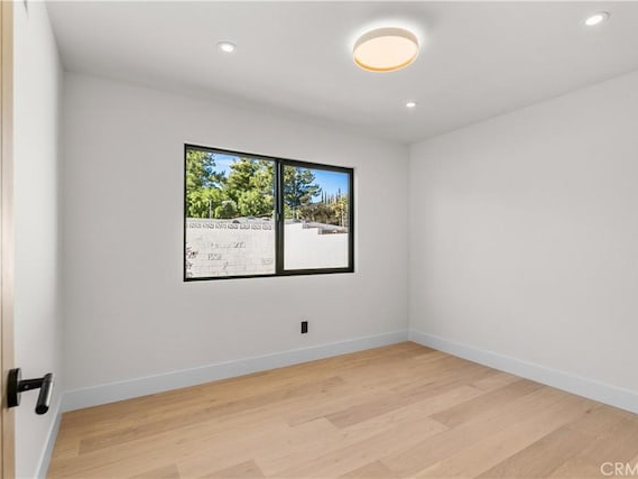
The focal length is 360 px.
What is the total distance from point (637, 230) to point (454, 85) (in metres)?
1.68

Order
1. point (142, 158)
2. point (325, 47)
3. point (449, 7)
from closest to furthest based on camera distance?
point (449, 7) < point (325, 47) < point (142, 158)

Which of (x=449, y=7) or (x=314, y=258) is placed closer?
(x=449, y=7)

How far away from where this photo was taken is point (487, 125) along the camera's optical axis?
11.5ft

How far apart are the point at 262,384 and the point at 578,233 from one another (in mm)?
2859

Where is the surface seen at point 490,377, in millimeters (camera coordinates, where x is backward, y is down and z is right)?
(-3168, 1232, 1533)

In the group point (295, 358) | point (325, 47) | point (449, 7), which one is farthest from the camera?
point (295, 358)

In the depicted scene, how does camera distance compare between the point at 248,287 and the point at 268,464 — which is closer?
the point at 268,464

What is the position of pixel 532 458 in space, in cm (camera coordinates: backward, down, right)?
(-198, 122, 119)

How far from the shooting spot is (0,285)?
0.74m

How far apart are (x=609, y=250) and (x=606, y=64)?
1.32 m

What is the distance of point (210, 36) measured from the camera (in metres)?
2.19

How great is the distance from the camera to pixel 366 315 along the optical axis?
406 centimetres

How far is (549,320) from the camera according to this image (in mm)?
3005

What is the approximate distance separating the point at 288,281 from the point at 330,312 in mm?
605

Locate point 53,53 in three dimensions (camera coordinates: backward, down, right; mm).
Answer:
(-2168, -1110, -1583)

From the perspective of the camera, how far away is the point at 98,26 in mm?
2105

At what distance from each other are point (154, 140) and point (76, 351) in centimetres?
168

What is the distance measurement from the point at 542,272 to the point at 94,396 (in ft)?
12.2

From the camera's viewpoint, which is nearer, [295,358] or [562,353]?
[562,353]

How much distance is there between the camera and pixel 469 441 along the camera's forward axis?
7.10 ft

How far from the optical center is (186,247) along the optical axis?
123 inches

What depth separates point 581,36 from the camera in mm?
2126
